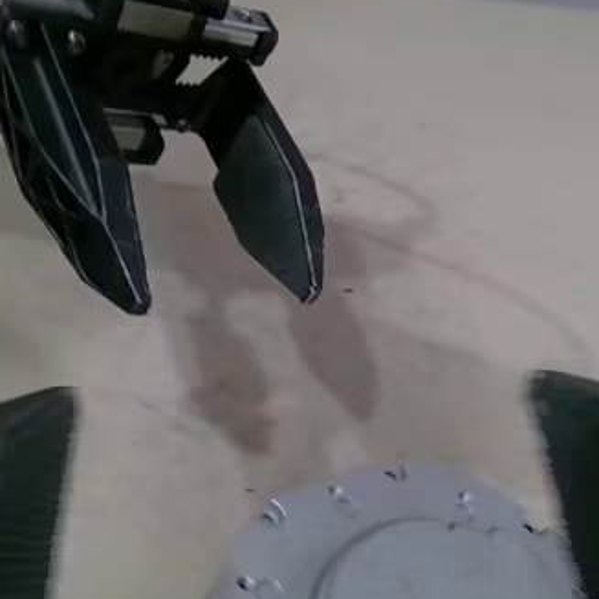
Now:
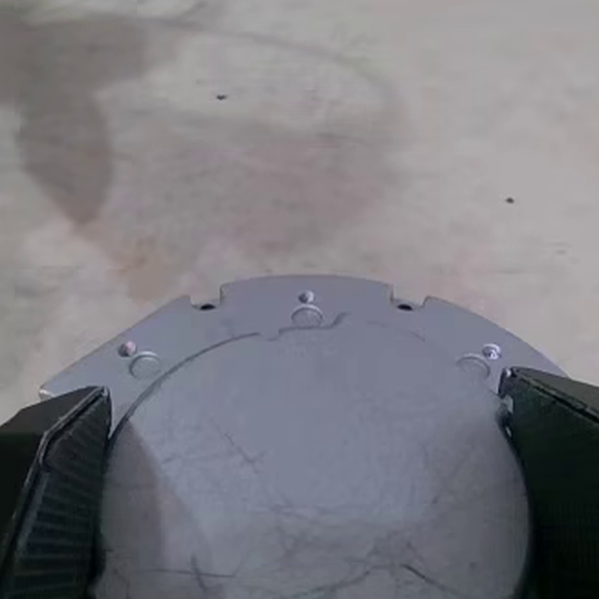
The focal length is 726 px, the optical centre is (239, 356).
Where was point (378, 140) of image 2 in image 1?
[472, 359]
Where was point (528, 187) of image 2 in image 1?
hidden
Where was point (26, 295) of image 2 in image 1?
[188, 426]
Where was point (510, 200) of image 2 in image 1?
hidden
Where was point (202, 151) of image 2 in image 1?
[333, 336]
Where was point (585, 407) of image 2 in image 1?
on the gripper
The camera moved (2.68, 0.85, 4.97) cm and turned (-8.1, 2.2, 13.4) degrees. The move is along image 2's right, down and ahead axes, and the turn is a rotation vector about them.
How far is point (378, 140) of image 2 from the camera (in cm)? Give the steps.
Match in image 1: (472, 359)
Lens distortion: small
Without the rotation = (472, 359) rotated by (8.1, -2.2, -13.4) degrees = (427, 206)
Shift in y = 206 − 140 = 66 px
Pixels from centre = 206 − 356 = -150 px
Depth = (focal length × move down − pixels from centre × move ahead) / shift = (726 × 0.85 − (-150) × 4.97) / 66 = (617.1 − (-745.5)) / 66 = 1362.6 / 66 = 20.6 cm
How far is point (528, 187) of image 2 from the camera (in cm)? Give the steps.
Match in image 1: hidden, so can't triangulate
Estimated depth ≈ 18.5 cm
